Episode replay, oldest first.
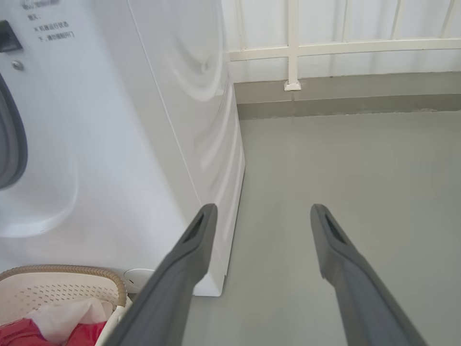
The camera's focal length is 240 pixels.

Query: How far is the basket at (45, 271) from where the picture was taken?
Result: 41.4 cm.
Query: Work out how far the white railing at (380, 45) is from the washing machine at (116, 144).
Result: 109.4 cm.
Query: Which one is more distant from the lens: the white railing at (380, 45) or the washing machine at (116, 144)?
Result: The white railing.
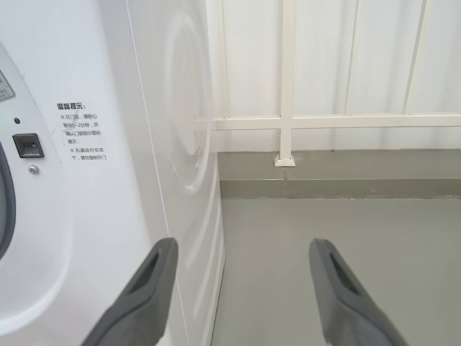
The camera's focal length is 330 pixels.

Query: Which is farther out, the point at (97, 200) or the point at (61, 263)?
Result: The point at (61, 263).
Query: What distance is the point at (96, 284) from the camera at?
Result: 32.6 cm.
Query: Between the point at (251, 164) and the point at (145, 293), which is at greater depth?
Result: The point at (251, 164).
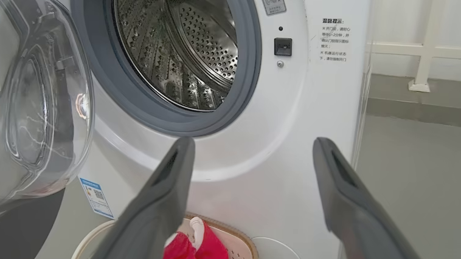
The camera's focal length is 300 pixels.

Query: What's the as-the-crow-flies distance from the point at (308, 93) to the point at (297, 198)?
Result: 16.8 cm.
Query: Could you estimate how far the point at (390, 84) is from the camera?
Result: 119.7 cm.
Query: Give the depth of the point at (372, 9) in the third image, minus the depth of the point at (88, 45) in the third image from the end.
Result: 11.3 cm.
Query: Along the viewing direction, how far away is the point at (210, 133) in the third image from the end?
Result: 41.2 cm.
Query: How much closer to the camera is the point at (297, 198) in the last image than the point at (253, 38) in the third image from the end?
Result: 61.3 cm.
